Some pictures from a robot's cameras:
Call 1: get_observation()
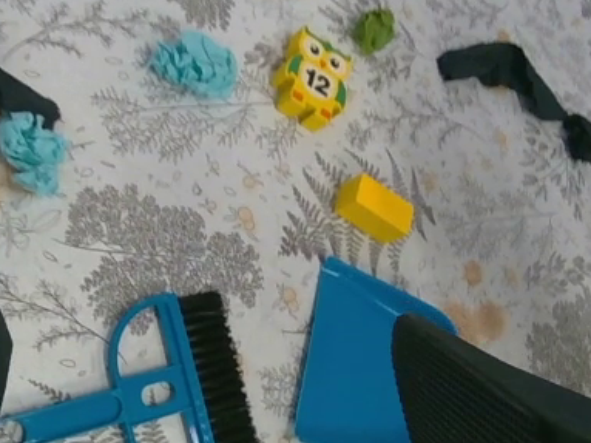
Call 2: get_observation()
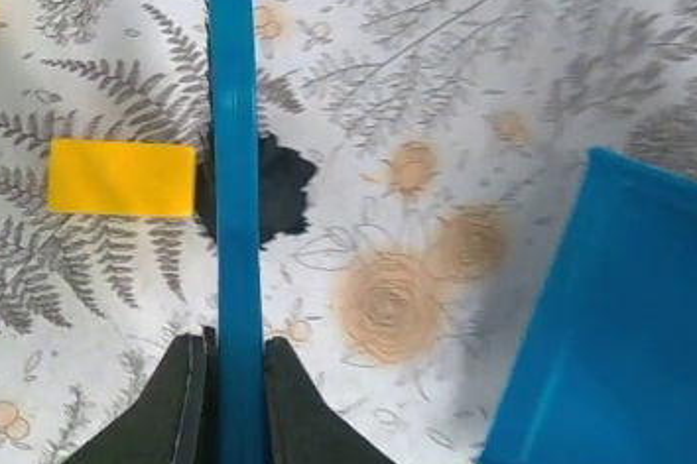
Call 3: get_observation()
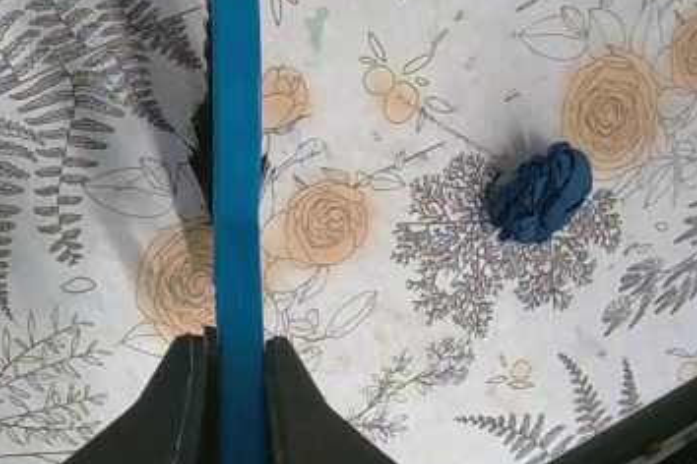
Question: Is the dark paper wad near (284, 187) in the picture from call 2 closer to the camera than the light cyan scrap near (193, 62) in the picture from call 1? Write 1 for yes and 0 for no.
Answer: 1

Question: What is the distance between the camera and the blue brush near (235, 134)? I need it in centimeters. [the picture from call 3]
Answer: 14.7 cm

